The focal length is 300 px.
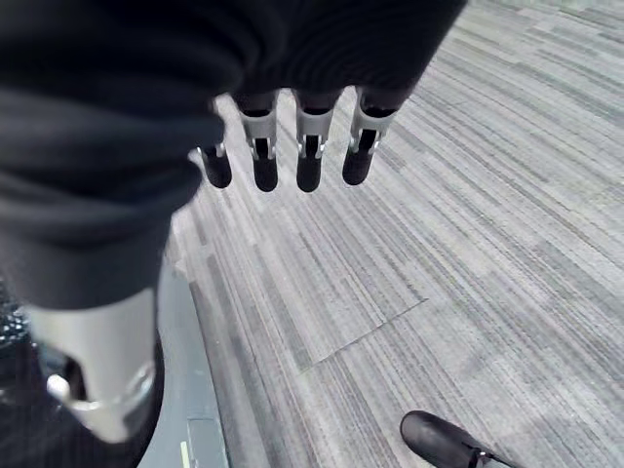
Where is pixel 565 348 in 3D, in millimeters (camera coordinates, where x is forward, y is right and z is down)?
(454, 388, 144)

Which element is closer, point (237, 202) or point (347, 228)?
point (347, 228)

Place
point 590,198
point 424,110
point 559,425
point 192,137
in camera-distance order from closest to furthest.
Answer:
point 192,137
point 559,425
point 590,198
point 424,110

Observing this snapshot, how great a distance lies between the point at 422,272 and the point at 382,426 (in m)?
0.276

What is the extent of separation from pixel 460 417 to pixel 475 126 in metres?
0.604

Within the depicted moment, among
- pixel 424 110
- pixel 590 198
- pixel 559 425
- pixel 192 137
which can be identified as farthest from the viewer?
pixel 424 110

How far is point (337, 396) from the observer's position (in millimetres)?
540

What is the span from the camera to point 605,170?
0.547 meters

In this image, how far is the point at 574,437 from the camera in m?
0.408

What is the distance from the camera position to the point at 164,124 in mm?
56

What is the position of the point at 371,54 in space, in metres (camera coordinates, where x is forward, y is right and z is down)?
(0.069, 0.015, -0.045)

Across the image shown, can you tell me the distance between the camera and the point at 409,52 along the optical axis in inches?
2.74

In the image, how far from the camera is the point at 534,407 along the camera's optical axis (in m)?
0.438

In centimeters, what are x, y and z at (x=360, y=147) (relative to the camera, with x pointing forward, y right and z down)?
(14.6, 2.6, -5.0)

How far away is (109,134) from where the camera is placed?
0.168ft

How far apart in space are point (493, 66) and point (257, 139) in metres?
0.880

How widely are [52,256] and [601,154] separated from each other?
0.803 meters

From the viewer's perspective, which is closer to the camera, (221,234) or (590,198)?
(590,198)

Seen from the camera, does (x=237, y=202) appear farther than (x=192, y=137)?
Yes

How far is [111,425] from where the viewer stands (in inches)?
3.55

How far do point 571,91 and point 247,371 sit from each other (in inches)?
35.66

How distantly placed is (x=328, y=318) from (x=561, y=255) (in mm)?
414

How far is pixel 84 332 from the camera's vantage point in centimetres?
6.9
